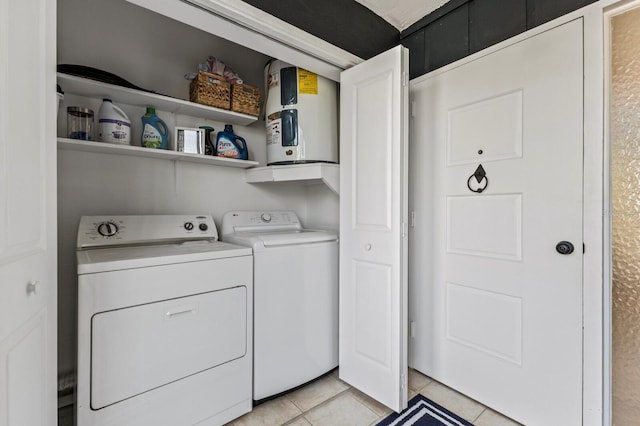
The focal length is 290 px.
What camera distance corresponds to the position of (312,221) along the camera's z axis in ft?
8.58

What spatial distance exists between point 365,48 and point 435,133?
2.34ft

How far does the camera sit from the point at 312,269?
1.87 meters

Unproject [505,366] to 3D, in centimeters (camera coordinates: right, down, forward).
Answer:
(100, 83, 158)

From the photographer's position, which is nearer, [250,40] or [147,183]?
[250,40]

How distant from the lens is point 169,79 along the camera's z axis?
1983 millimetres

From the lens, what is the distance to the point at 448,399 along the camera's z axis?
174cm

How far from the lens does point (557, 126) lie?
4.56 ft

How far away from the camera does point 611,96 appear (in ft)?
4.19

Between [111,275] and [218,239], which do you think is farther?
[218,239]

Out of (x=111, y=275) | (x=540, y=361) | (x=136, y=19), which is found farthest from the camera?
(x=136, y=19)

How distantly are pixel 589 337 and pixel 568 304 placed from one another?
15cm

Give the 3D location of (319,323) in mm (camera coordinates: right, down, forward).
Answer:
(-3, 719, 1904)

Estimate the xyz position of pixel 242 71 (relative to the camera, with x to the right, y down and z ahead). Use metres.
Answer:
(-0.61, -1.11, 2.29)

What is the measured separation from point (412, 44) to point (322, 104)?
2.61ft

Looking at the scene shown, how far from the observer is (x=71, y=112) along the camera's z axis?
1.58 metres

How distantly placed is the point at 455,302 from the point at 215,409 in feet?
4.81

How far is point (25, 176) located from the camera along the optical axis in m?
0.76

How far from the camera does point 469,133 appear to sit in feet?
5.56

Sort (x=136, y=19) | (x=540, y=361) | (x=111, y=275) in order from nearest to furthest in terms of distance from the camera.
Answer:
(x=111, y=275) → (x=540, y=361) → (x=136, y=19)

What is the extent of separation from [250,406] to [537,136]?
207 cm

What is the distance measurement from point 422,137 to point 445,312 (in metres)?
1.13
